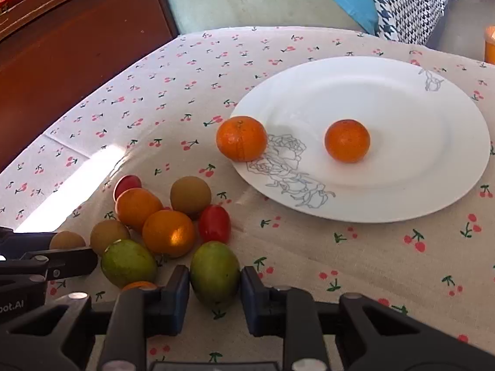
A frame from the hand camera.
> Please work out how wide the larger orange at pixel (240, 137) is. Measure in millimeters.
Somewhere near 34 mm.
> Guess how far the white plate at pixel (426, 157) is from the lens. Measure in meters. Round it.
Approximately 0.18 m.
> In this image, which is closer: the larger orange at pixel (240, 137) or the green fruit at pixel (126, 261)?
The green fruit is closer to the camera.
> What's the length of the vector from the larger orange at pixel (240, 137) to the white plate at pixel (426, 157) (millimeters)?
roughly 130 mm
